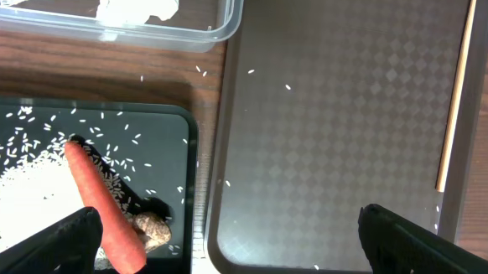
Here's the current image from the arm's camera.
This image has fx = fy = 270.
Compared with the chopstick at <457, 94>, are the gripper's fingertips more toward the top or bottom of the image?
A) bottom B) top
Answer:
A)
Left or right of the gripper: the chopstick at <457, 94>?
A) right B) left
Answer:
A)
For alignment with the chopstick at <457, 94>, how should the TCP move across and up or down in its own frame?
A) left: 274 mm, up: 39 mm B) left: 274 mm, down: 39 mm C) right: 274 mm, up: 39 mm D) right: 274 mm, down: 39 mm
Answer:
D)
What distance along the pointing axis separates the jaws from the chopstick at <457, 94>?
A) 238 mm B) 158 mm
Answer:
A)
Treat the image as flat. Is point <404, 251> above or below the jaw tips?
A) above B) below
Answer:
B)
